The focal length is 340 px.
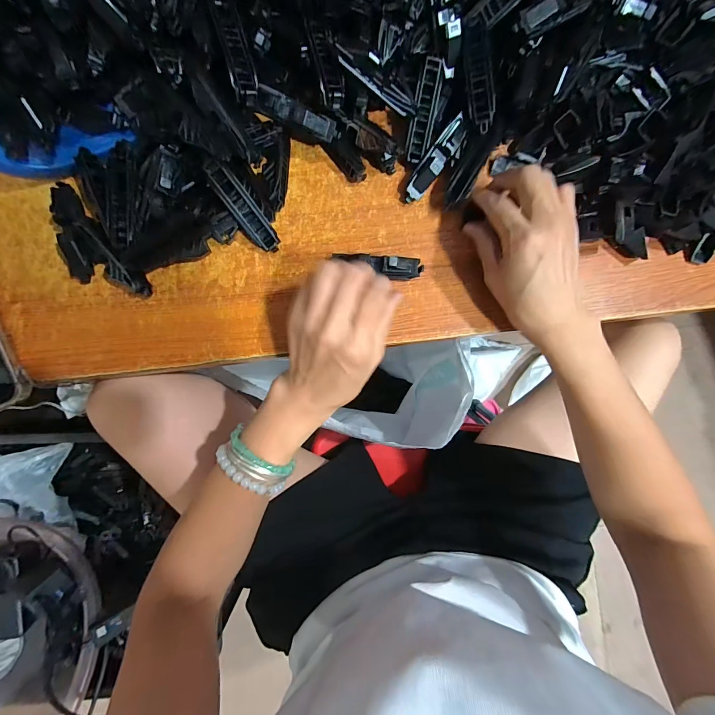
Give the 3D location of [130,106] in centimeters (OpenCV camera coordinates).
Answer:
(-17.5, -19.4, 26.2)

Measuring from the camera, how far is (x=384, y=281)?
24.7 cm

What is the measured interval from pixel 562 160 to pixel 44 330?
1.498 feet

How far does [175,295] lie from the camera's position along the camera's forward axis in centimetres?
29.0

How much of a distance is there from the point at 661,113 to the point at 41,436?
3.300ft

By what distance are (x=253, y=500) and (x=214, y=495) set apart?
0.03 metres

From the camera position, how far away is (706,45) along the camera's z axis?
266 millimetres

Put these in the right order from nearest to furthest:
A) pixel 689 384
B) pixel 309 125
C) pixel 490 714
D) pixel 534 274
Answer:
pixel 490 714
pixel 534 274
pixel 309 125
pixel 689 384

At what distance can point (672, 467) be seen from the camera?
0.837 feet

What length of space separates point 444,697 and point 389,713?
0.095 feet

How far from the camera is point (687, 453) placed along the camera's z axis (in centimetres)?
96.0

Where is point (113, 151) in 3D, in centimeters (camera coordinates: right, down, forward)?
(-18.7, -15.8, 26.0)

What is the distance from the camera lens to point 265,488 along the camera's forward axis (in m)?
0.27

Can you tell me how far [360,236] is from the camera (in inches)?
11.77

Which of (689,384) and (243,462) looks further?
(689,384)

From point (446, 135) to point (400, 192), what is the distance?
0.180 ft

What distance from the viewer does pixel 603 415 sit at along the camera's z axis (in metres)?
0.26

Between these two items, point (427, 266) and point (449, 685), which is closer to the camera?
point (449, 685)

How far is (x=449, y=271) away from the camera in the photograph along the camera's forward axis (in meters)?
0.30

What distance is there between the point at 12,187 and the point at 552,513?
0.67 meters

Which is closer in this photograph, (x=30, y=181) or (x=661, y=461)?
(x=661, y=461)

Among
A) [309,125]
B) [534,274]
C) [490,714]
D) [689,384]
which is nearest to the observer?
[490,714]

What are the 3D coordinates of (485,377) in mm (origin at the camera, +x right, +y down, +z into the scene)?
(309, 49, 821)
